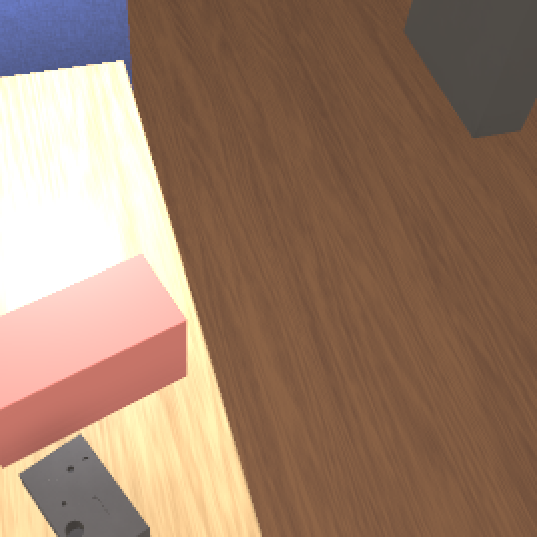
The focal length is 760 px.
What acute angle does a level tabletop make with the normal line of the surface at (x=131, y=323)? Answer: 90 deg
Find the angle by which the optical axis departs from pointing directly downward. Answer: 37 deg
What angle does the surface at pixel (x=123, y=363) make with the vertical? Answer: 1 deg
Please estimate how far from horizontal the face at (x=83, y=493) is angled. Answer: 1 deg
